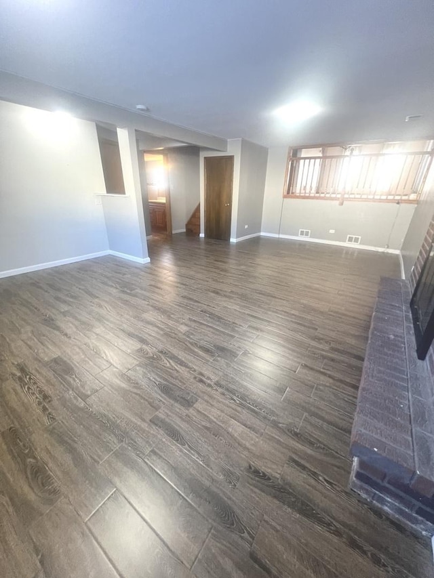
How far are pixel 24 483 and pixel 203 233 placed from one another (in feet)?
20.4

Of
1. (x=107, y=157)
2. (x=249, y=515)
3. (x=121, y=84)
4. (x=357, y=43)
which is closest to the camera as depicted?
(x=249, y=515)

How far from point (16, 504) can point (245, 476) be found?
108 cm

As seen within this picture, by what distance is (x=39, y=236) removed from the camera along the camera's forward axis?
12.3 feet

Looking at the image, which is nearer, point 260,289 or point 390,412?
point 390,412

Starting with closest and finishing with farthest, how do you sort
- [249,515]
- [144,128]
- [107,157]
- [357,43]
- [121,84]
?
[249,515]
[357,43]
[121,84]
[144,128]
[107,157]

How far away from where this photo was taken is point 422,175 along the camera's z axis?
486 centimetres

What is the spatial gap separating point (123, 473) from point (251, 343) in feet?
4.49

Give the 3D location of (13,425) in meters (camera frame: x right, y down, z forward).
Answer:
(-1.25, 0.84, 1.39)

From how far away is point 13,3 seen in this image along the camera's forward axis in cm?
143

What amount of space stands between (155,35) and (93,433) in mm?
2816

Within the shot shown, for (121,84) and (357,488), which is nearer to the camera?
(357,488)

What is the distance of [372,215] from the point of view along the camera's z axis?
5.48m

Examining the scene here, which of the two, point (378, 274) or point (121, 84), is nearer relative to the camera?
point (121, 84)

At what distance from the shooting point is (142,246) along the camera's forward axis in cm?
419

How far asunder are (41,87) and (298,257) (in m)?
4.75

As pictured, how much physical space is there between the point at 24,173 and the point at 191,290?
3.04 metres

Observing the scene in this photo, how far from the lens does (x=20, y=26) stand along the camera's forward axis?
1635 mm

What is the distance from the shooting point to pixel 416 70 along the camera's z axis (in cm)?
208

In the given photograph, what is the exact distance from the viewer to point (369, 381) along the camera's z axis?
1389mm

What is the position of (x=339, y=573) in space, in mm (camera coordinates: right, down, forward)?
(468, 1089, 866)

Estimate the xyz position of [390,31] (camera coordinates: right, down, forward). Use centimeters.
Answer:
(122, -182, 160)

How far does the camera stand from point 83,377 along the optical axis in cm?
175
